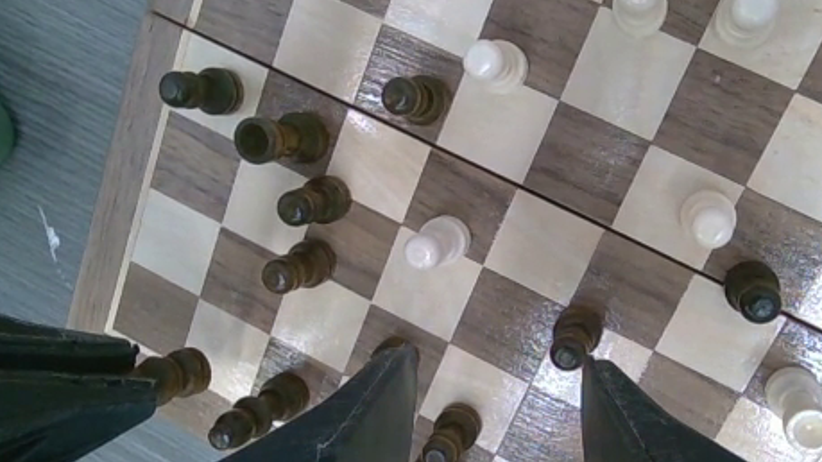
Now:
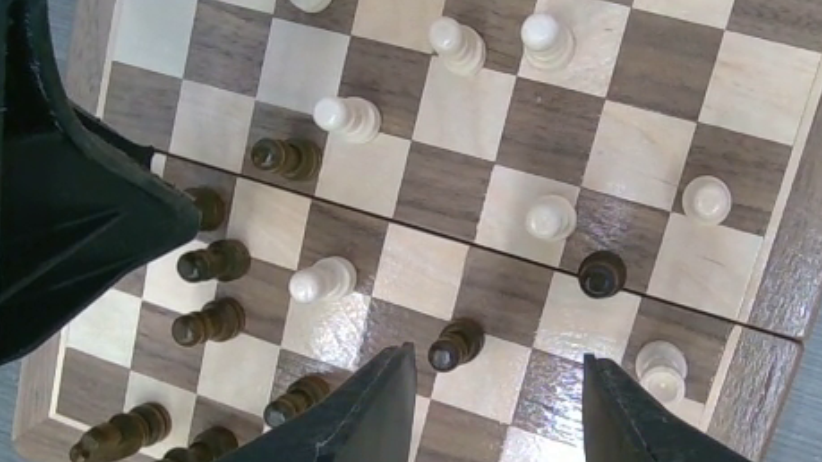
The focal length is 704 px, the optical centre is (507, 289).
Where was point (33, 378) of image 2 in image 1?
[90, 289]
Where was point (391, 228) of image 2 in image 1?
[518, 195]
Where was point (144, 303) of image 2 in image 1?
[222, 229]
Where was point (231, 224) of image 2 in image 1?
[334, 160]
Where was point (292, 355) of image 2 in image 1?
[383, 313]
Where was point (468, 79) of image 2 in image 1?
[638, 41]
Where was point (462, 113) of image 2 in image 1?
[625, 79]
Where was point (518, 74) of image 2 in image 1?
[699, 45]
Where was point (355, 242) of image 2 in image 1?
[474, 204]
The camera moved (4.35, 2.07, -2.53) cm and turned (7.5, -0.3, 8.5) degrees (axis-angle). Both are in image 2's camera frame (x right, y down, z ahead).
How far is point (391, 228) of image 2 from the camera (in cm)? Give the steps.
Same point in image 1: (518, 195)
Lens distortion: small
With the camera's turn undone = (518, 195) rotated by (-7.5, 0.3, -8.5) degrees = (514, 287)
Parallax in x = 514 - 391 = 123 px
Pixels from centre = 514 - 507 = 7 px
Depth = (focal length * move right - pixels from centre * move ahead) / parallax = (704 * 4.35 - 7 * (-2.53)) / 123 = (3062.4 - (-17.71)) / 123 = 3080.11 / 123 = 25.0 cm
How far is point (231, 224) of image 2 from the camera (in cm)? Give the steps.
Same point in image 1: (334, 160)
Lens distortion: small
With the camera's turn undone = (334, 160) rotated by (-7.5, 0.3, -8.5) degrees = (330, 279)
Parallax in x = 330 - 231 = 99 px
Pixels from centre = 330 - 507 = -177 px
Depth = (focal length * move right - pixels from centre * move ahead) / parallax = (704 * 4.35 - (-177) * (-2.53)) / 99 = (3062.4 - 447.81) / 99 = 2614.59 / 99 = 26.4 cm
